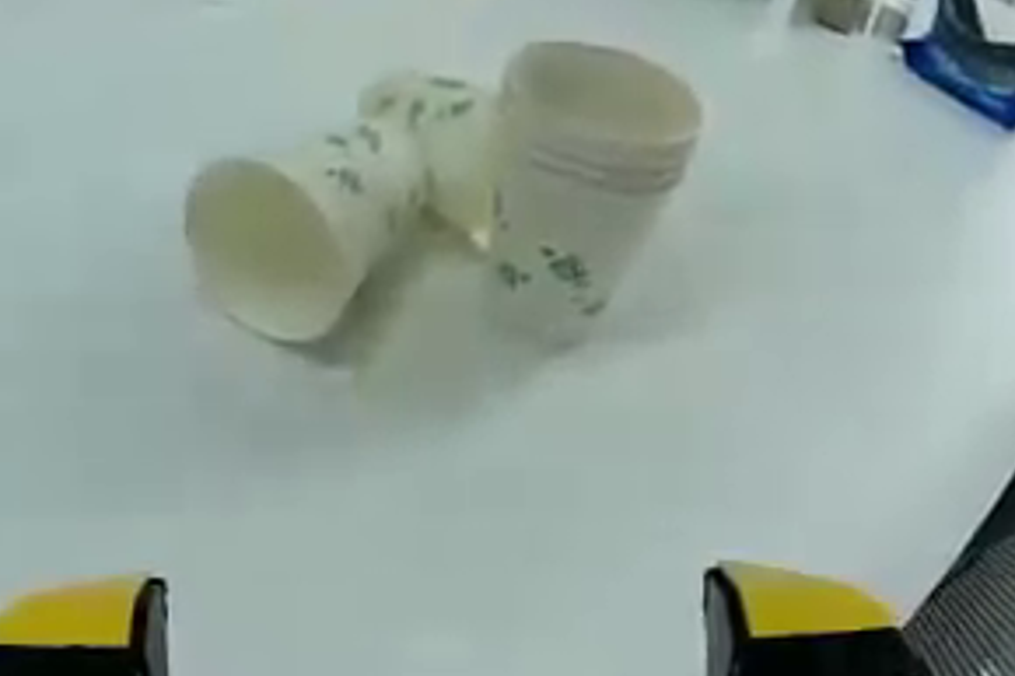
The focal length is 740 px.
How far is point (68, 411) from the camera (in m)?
0.238
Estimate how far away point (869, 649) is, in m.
0.071
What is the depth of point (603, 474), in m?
0.249
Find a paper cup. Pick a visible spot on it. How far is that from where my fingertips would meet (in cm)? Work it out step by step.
Where the fingertips would meet: at (421, 520), depth ≈ 12.4 cm
Paper cup: at (292, 229), depth ≈ 25.9 cm
Ahead = object depth − fingertip depth = 25.9 − 12.4 = 13.5 cm
Right of the fingertips ≈ -4.8 cm
Down from the fingertips ≈ -5.2 cm
Total distance = √(ahead² + right² + down²) = √(13.5² + (-4.8)² + (-5.2)²) = 15.2 cm
